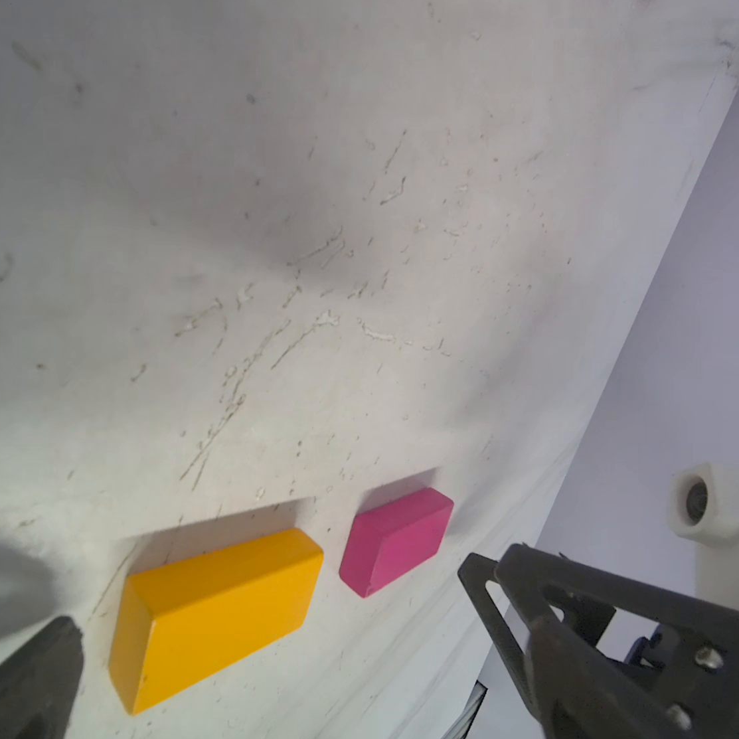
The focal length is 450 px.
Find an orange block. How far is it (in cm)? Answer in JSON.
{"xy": [206, 609], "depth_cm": 11.3}
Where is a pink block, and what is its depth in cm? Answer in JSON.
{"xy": [396, 534], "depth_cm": 18.1}
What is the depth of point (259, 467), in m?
0.131
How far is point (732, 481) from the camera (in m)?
0.199
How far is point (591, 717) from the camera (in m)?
0.076
